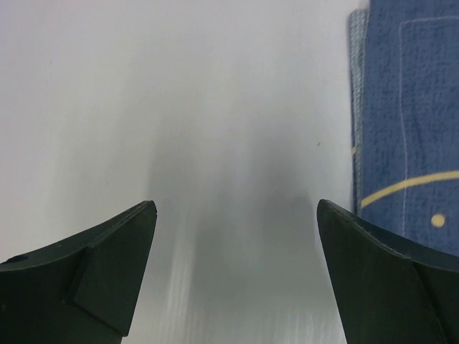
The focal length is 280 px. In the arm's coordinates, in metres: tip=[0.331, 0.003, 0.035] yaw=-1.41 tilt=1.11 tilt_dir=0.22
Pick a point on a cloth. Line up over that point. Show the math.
Cloth: pixel (409, 107)
Going straight down, the gripper lands at: (239, 211)
Offset right in the picture: about 0.099 m
Offset up in the picture: about 0.057 m
Picture right, in the arm's axes = (cos(yaw), sin(yaw)) = (cos(-1.41), sin(-1.41)) = (0.160, -0.987)
Picture up, in the arm's axes = (-sin(yaw), cos(yaw)) = (0.987, 0.160)
Move = offset right * picture right + offset up * picture up = 0.099 * (0.160, -0.987) + 0.057 * (0.987, 0.160) = (0.072, -0.089) m
New position = tip + move = (0.331, 0.003) + (0.072, -0.089) = (0.403, -0.086) m
Distance to move = sqrt(0.072^2 + (-0.089)^2) = 0.114 m
Lined up before moving (within 0.02 m)? 0.114 >= 0.02, so no
